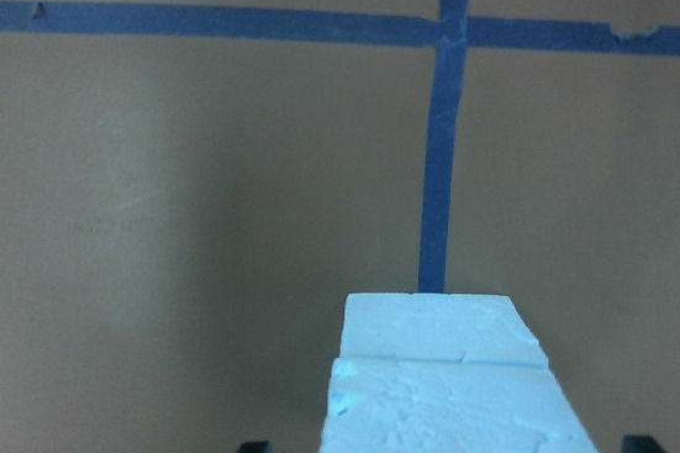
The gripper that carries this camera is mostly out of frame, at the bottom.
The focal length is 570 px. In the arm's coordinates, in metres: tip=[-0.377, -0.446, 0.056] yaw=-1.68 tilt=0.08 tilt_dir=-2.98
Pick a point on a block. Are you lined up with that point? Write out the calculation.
Block: at (442, 327)
Spot straight below the gripper: (427, 363)
Gap right in the picture: about 0.002 m
Gap up in the picture: about 0.026 m
Picture right, in the arm's axes = (cos(yaw), sin(yaw)) = (cos(-1.68), sin(-1.68)) = (-0.109, -0.994)
Picture up, in the arm's axes = (-sin(yaw), cos(yaw)) = (0.994, -0.109)
Move = gap right * picture right + gap up * picture up = 0.002 * (-0.109, -0.994) + 0.026 * (0.994, -0.109) = (0.026, -0.005) m
New position = tip + move = (-0.377, -0.446) + (0.026, -0.005) = (-0.351, -0.451) m
Distance to move = sqrt(0.026^2 + (-0.005)^2) = 0.026 m
Lined up (within 0.02 m)? 0.026 >= 0.02, so no
